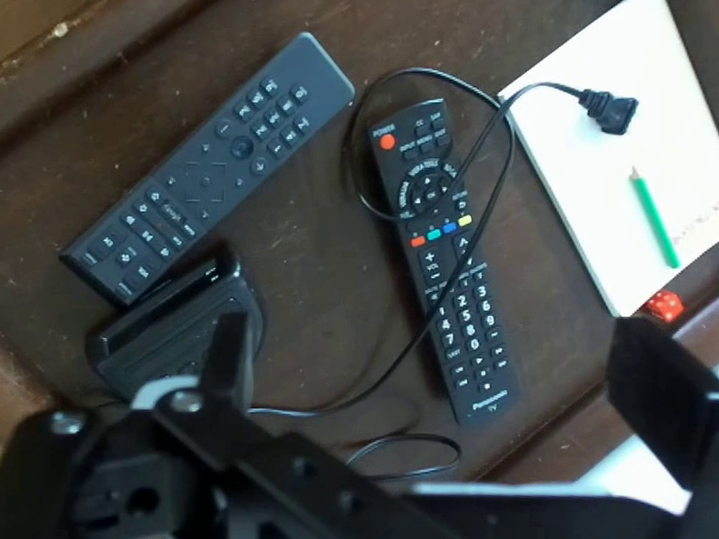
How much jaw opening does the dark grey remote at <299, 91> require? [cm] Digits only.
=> 4.3
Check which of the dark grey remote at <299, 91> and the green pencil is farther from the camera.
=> green pencil
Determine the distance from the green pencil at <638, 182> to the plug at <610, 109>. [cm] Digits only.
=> 6.0
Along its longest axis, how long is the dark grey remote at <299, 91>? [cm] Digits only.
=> 17.6
